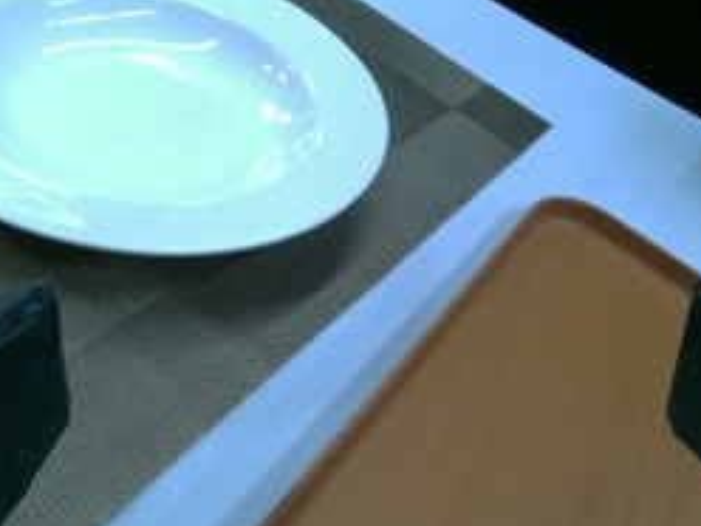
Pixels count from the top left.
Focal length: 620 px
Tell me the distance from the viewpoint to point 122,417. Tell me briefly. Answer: Estimated at 0.188 m.
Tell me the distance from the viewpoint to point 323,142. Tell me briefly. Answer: Estimated at 0.274 m.
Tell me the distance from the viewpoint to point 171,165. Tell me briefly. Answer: Estimated at 0.263 m.
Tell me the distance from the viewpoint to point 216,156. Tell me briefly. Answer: Estimated at 0.275 m.
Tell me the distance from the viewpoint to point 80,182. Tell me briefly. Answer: Estimated at 0.234 m.
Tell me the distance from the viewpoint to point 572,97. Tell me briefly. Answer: Estimated at 0.451 m.
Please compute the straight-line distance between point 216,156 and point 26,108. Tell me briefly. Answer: roughly 0.082 m
